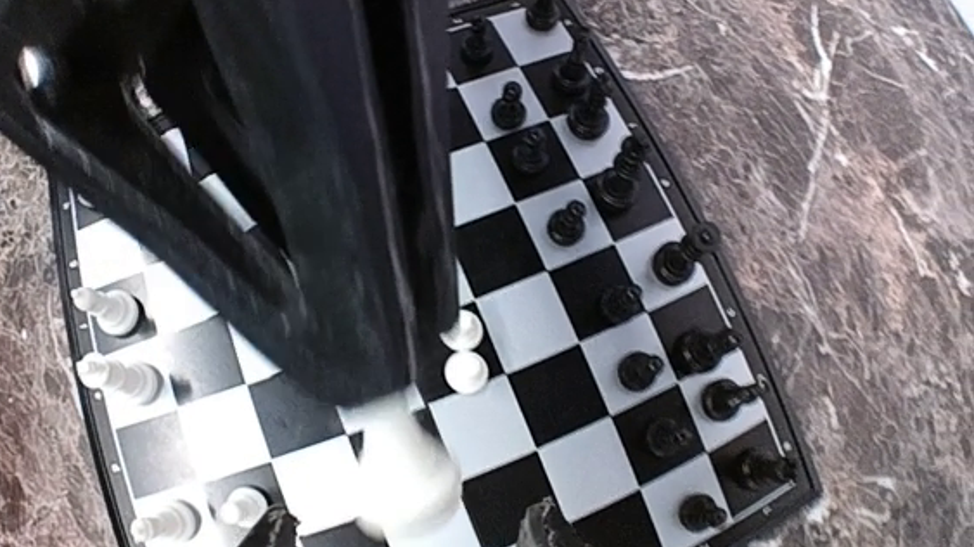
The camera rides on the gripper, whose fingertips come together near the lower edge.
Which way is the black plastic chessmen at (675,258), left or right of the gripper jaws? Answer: right
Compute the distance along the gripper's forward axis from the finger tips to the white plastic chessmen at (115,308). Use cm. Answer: 12.7 centimeters
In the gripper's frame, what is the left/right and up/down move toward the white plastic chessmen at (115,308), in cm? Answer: left: 12.3 centimeters, down: 3.8 centimeters
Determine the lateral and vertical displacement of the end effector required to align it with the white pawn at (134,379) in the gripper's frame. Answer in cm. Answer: left: 10.9 centimeters, down: 5.7 centimeters
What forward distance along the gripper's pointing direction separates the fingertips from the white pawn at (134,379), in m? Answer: 0.105 meters
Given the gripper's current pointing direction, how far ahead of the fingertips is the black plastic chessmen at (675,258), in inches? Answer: 5.2 inches
